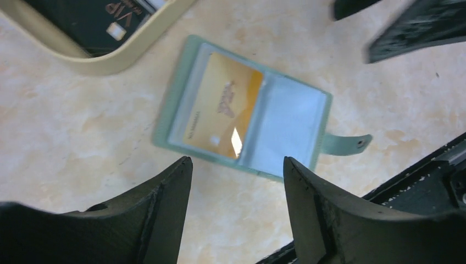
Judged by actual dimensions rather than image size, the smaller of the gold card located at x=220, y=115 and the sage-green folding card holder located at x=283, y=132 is the gold card.
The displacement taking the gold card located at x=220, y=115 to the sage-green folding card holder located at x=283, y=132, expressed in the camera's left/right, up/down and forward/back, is 0.060 m right, 0.015 m down and 0.018 m forward.
